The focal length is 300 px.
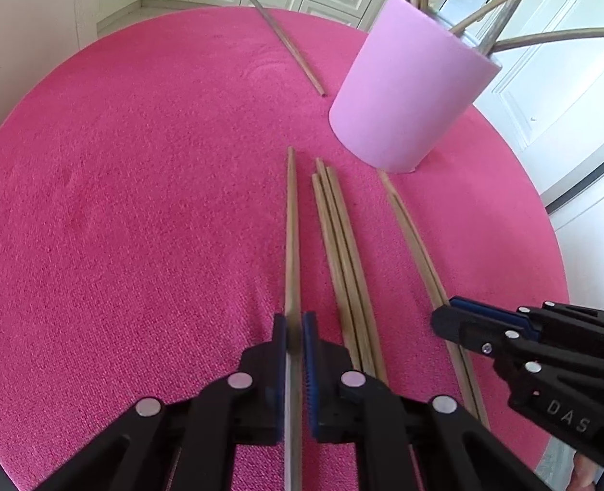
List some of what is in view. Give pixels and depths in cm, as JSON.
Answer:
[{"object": "round pink table", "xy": [120, 214], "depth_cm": 12.5}, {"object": "pink cup", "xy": [413, 85], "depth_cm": 13.7}, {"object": "single chopstick", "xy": [291, 233], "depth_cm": 14.8}]

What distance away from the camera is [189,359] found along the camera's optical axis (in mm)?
109

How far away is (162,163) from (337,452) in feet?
0.556

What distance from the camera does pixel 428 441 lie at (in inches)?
2.41

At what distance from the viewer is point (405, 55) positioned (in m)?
0.127

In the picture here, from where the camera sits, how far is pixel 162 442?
0.181 feet

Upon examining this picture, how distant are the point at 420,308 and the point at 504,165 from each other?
0.817 feet

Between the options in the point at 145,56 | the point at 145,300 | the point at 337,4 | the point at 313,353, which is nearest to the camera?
the point at 313,353

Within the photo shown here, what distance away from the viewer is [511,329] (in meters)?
0.111

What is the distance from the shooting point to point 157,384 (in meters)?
0.100

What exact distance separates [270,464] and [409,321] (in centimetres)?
10.1

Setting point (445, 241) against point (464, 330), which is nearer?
point (464, 330)

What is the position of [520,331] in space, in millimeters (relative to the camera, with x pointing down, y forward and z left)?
(41, 109, -106)

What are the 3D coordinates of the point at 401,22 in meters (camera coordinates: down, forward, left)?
(-0.117, 0.117, -0.054)

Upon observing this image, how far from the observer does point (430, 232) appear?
0.184 m

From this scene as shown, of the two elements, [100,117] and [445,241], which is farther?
[445,241]

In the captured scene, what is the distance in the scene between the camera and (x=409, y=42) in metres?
0.120

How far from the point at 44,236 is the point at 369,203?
184 millimetres
